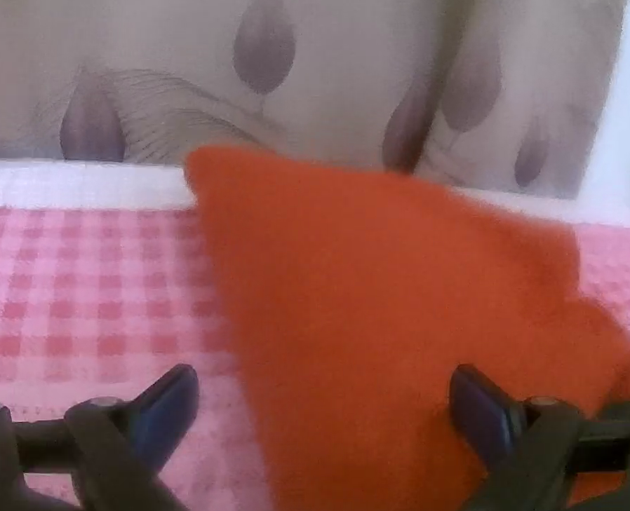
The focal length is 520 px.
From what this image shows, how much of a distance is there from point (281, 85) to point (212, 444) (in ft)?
1.011

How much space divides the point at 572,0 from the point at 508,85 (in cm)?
12.2

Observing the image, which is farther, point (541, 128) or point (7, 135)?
point (541, 128)

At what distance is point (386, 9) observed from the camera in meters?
0.404

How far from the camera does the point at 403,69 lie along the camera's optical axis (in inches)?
17.34

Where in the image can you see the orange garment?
(367, 308)

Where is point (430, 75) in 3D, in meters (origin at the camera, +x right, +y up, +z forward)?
(0.104, 0.164, 0.450)

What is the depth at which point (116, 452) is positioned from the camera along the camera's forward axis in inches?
3.00

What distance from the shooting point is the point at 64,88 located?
360mm

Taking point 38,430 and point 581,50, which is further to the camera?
point 581,50

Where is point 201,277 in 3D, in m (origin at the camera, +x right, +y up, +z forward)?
(-0.065, -0.013, 0.298)

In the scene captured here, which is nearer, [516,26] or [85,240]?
[85,240]

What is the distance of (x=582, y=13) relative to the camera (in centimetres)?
44.0

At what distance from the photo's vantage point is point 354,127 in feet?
1.506

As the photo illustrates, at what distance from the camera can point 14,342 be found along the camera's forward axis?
21.8 centimetres

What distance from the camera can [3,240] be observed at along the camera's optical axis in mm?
283

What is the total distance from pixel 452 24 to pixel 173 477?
412mm

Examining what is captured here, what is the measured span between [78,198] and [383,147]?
0.897 ft
